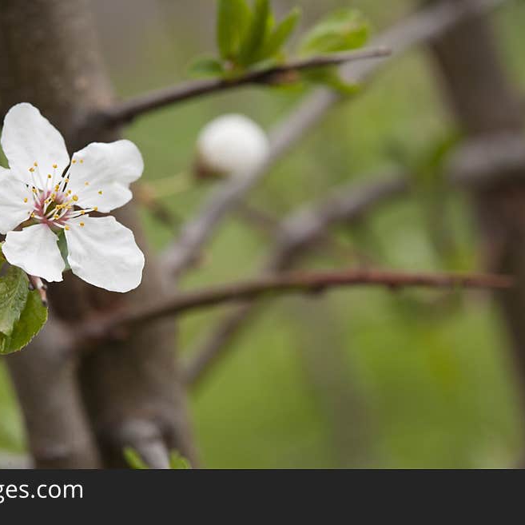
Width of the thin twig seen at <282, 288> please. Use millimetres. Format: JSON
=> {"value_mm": 3}
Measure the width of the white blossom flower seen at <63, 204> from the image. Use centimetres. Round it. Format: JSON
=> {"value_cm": 3}
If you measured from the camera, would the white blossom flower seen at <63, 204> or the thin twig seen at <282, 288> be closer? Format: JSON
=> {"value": "white blossom flower"}
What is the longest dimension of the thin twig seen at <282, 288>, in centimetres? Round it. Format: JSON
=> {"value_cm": 8}
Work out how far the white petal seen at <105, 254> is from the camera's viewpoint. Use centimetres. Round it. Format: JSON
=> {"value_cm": 16}
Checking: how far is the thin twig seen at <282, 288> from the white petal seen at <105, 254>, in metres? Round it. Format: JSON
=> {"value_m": 0.06}
